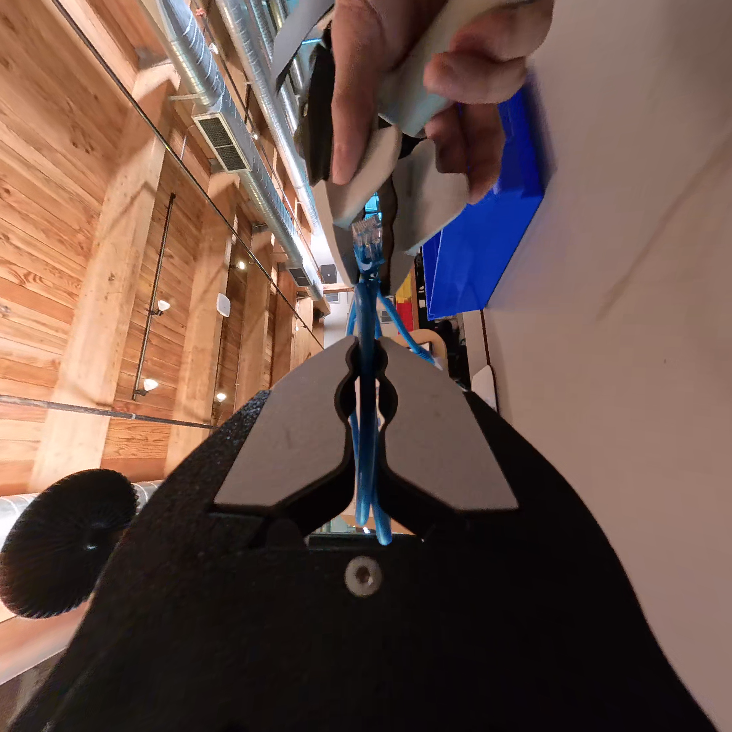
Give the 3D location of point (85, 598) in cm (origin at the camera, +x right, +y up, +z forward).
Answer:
(-87.7, -72.5, 95.9)

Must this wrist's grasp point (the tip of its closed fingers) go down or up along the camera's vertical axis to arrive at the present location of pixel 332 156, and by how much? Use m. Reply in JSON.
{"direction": "up", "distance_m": 0.096}

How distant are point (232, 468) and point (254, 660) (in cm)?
3.7

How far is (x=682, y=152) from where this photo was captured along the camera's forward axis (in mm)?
164

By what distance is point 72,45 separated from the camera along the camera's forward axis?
2.55m

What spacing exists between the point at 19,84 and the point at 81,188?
64.4 centimetres

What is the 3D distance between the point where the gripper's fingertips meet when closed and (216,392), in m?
4.69

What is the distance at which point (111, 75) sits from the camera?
7.403 ft

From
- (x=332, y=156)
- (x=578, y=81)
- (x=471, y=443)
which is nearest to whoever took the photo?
(x=471, y=443)

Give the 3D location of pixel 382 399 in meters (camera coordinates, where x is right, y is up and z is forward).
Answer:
(0.006, -0.011, 0.102)

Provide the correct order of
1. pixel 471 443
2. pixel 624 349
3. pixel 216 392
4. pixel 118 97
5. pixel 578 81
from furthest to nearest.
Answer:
1. pixel 216 392
2. pixel 118 97
3. pixel 578 81
4. pixel 624 349
5. pixel 471 443

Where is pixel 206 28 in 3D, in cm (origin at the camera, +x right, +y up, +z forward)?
(-193.9, 409.2, 372.3)

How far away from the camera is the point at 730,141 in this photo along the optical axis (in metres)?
0.14

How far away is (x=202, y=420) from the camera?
343.8cm

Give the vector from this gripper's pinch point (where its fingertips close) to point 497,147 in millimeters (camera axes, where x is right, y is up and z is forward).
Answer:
(71, 106, 21)

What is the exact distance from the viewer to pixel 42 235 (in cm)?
227.0

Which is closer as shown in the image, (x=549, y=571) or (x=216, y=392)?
(x=549, y=571)

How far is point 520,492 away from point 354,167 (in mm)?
150

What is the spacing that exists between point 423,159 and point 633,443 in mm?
232

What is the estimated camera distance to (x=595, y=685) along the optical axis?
3.9cm

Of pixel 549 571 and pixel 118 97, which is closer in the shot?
pixel 549 571

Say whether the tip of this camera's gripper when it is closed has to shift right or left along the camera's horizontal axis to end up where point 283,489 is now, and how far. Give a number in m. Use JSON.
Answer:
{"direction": "left", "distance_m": 0.017}

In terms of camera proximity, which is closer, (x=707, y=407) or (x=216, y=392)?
(x=707, y=407)

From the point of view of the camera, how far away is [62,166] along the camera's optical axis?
243.3 centimetres

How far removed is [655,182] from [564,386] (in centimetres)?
17.6

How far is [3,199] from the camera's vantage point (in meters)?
2.05

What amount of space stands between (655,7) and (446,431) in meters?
0.28
